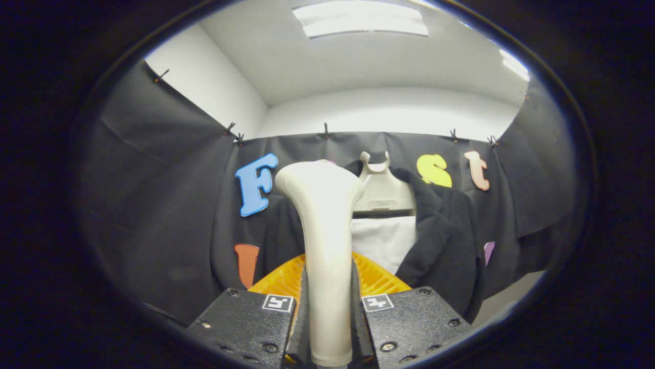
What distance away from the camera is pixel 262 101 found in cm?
164.2

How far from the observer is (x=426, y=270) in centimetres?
16.6

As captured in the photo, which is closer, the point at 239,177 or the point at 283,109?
the point at 239,177

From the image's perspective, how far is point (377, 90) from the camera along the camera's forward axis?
4.288 ft

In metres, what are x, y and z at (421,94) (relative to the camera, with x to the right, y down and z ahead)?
(0.826, -0.977, 1.105)

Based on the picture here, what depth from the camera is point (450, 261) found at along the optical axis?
0.567ft

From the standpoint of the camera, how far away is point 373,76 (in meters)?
1.28

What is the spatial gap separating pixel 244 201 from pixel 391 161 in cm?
74.1

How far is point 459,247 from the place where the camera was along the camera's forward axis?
18.2cm

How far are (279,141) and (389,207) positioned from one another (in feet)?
2.79

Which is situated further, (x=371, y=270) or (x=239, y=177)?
(x=239, y=177)

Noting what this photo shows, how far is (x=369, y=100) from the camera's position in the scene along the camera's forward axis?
4.147 feet

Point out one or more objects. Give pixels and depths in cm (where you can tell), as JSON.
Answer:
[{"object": "garment steamer", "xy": [322, 230], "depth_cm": 11.4}, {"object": "pale hanger", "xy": [380, 189]}, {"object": "white shirt", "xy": [383, 240], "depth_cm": 21.9}, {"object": "dark jacket", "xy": [440, 236], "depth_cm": 18.8}]

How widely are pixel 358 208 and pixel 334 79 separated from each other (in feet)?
5.78

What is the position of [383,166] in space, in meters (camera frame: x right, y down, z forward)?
(0.097, -0.045, 0.298)

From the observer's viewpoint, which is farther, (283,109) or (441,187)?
(283,109)

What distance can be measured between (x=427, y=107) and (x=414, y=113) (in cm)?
18.0

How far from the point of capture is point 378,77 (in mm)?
1281
